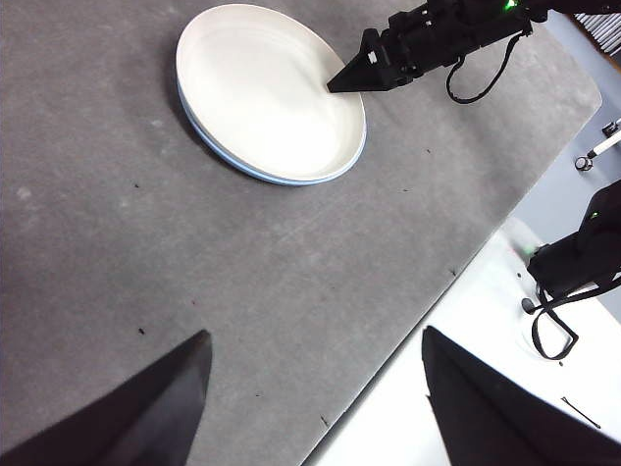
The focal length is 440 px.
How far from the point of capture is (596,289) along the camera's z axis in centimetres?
50.7

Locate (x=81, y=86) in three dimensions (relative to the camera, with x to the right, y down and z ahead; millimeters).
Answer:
(-201, -129, 398)

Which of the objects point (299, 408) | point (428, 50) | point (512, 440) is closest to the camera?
point (512, 440)

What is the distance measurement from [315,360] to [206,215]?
159 mm

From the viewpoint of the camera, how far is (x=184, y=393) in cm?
10.2

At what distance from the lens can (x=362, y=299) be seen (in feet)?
1.408

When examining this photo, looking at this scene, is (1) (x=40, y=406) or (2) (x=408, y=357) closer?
(1) (x=40, y=406)

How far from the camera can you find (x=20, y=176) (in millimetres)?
343

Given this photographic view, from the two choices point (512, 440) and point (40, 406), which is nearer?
point (512, 440)

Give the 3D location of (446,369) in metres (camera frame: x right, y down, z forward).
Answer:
(0.030, 0.031, 0.099)

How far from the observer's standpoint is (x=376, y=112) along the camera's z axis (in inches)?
22.01

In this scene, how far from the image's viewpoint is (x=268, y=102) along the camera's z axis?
481 millimetres

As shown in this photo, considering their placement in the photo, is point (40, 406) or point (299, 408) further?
point (299, 408)

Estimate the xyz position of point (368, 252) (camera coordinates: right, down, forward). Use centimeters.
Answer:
(6.0, 2.0, 45.7)

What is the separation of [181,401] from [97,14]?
1.508 feet

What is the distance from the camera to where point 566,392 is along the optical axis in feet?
1.600

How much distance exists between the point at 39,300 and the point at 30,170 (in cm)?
10.5

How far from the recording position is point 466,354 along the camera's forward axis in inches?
4.03

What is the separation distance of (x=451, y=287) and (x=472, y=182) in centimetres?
16.5

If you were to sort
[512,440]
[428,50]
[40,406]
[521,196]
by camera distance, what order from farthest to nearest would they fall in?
[521,196] > [428,50] > [40,406] > [512,440]

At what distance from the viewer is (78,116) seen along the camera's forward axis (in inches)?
15.12

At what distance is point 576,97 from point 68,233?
851 mm

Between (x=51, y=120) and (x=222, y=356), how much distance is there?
0.239 m
